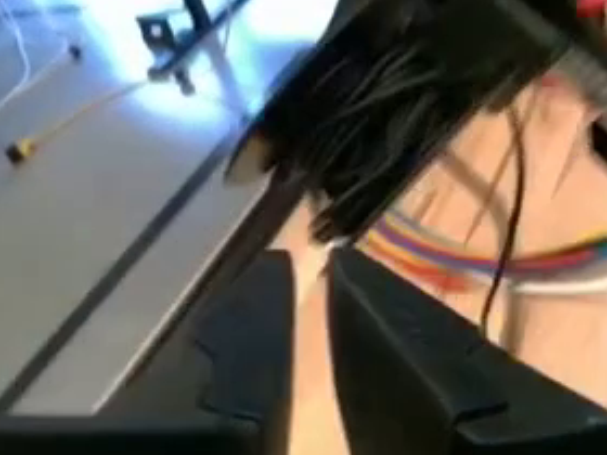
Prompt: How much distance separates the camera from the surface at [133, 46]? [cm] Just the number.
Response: 328.0

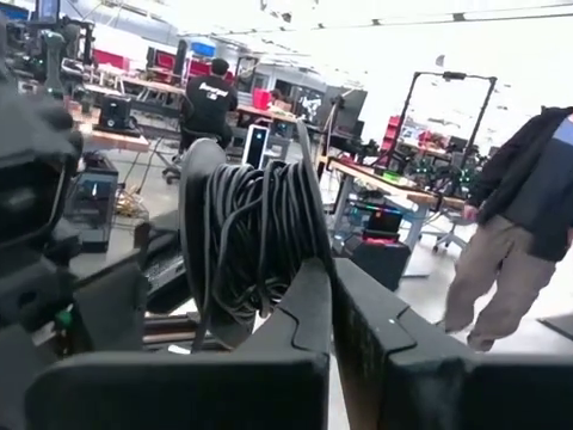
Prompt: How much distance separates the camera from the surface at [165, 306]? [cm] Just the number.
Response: 20.1

